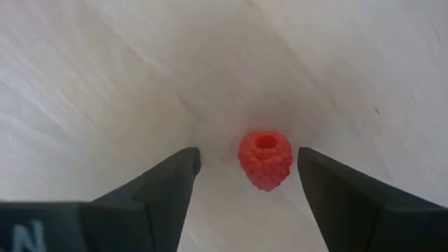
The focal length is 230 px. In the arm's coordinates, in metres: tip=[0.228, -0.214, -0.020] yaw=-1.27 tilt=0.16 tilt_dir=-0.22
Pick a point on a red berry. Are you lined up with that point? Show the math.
Red berry: pixel (265, 159)
Spot straight below the gripper: (245, 164)
Gap right in the image ≈ 0.003 m
Gap up in the image ≈ 0.011 m
Image right, in the arm's axes = (cos(yaw), sin(yaw)) = (cos(-1.27), sin(-1.27)) = (0.296, -0.955)
Image up, in the arm's axes = (-sin(yaw), cos(yaw)) = (0.955, 0.296)
Move = gap right × image right + gap up × image up = 0.003 × (0.296, -0.955) + 0.011 × (0.955, 0.296) = (0.011, 0.000) m
Goal = tip + move = (0.228, -0.214) + (0.011, 0.000) = (0.239, -0.214) m
Length of the move = √(0.011² + 0.000²) = 0.011 m
Lined up (within 0.02 m)? 0.011 < 0.02, so yes
